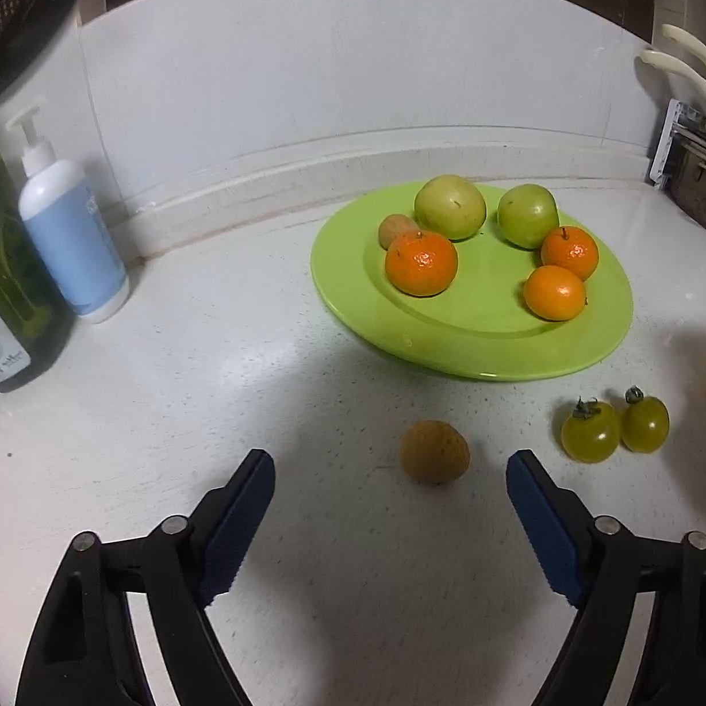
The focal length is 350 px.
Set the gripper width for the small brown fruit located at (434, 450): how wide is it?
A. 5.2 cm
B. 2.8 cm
B
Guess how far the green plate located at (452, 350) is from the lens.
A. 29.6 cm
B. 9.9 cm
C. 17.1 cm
C
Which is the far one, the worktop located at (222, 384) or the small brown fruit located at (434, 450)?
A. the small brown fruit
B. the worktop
B
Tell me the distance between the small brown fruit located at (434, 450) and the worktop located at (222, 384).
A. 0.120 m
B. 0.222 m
A
